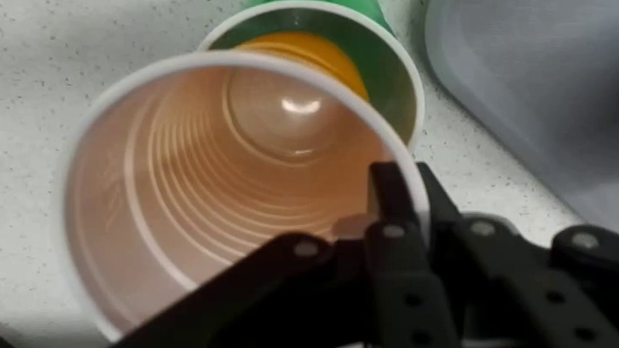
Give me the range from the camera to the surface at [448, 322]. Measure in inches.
Approx. 3.7 in.
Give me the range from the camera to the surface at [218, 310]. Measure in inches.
Approx. 4.1 in.
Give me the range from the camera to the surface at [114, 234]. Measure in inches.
Approx. 6.8 in.
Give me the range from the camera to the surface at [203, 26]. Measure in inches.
Approx. 13.8 in.
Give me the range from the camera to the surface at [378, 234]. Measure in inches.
Approx. 5.1 in.
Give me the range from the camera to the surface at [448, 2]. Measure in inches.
Approx. 12.7 in.
